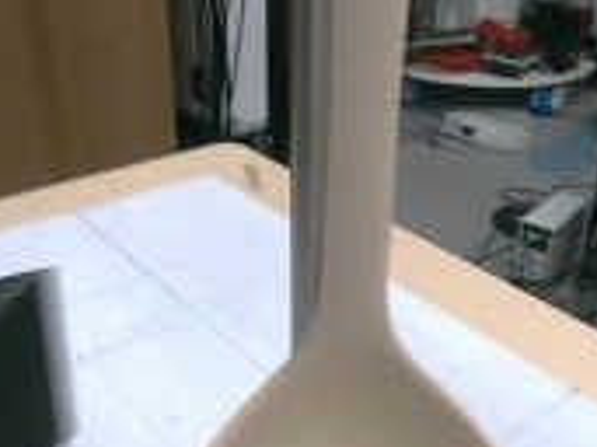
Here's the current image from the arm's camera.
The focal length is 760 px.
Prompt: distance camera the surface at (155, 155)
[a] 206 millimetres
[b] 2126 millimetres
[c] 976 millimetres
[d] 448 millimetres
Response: [b]

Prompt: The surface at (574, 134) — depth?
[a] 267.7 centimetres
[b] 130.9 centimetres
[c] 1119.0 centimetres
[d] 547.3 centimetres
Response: [a]

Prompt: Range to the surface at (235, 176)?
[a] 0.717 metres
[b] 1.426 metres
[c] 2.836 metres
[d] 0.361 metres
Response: [a]

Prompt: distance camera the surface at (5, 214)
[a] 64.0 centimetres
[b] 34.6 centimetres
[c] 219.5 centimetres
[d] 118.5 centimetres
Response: [a]

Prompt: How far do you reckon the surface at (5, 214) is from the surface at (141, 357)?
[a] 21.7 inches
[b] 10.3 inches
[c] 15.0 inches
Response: [b]

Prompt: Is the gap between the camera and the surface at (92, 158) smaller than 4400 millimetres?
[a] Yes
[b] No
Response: [a]

